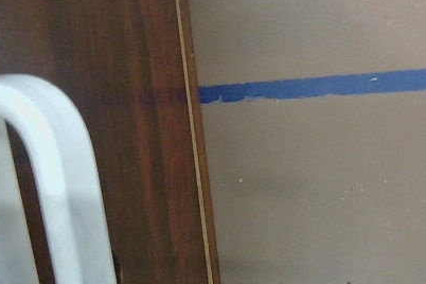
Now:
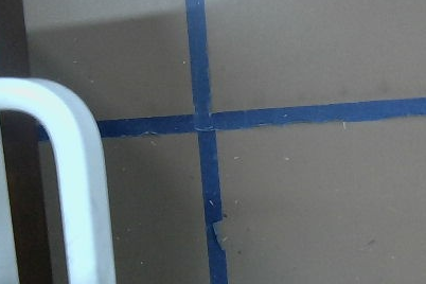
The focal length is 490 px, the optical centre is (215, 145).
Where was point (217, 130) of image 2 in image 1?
out of view
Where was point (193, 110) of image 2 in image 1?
out of view
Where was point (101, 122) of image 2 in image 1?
[395, 73]
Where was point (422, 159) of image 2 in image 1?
out of view
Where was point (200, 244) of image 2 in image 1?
out of view
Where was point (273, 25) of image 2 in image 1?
out of view
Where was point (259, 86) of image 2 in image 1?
out of view
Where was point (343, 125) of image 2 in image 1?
out of view
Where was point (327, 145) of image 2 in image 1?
out of view
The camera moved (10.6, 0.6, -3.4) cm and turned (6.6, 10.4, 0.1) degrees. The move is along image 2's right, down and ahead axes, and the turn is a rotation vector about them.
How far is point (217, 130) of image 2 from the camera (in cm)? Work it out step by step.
In image 1: out of view, so can't triangulate
Depth by eye ~ 26.3 cm
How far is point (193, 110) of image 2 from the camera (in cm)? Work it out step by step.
In image 1: out of view, so can't triangulate
Depth by eye ~ 26.4 cm
